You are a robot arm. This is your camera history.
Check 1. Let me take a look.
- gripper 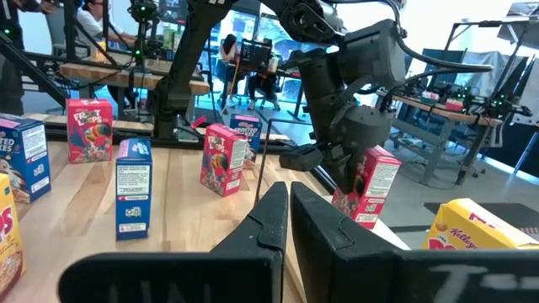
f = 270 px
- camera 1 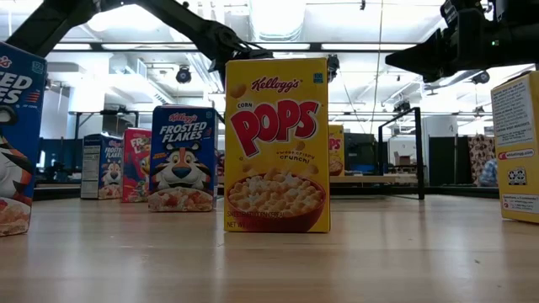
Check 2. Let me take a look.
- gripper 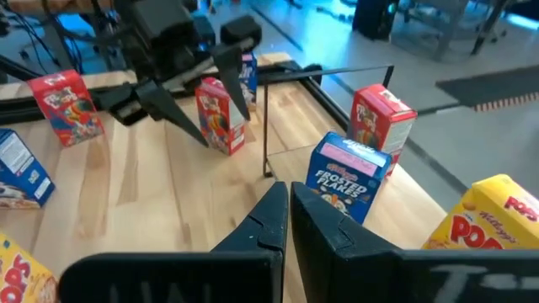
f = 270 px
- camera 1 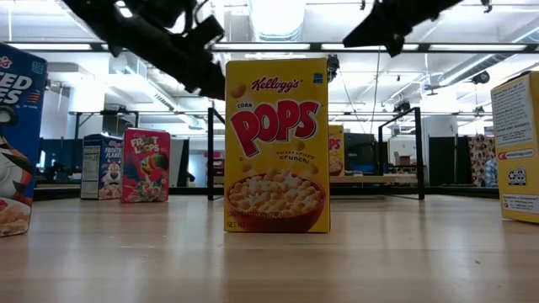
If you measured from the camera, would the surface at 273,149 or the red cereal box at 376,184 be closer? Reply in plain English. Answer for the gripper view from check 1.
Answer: Of the surface at 273,149 and the red cereal box at 376,184, the camera is closer to the red cereal box at 376,184.
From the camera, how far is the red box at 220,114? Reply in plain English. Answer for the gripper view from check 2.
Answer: As far as I can tell, the red box at 220,114 is 0.456 meters from the camera.
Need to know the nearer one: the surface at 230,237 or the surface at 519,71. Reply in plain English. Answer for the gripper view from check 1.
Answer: Of the surface at 519,71 and the surface at 230,237, the one nearer the lens is the surface at 230,237.
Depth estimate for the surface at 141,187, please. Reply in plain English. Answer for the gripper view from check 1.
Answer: The surface at 141,187 has a depth from the camera of 0.349 meters.
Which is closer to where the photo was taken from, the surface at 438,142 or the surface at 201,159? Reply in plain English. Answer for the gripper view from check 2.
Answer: From the camera's viewpoint, the closer of the surface at 438,142 and the surface at 201,159 is the surface at 201,159.
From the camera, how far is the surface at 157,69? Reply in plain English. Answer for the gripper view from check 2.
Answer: The range from the camera to the surface at 157,69 is 0.281 meters.
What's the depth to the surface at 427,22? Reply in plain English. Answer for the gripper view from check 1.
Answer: The distance between the lens and the surface at 427,22 is 3.983 meters.
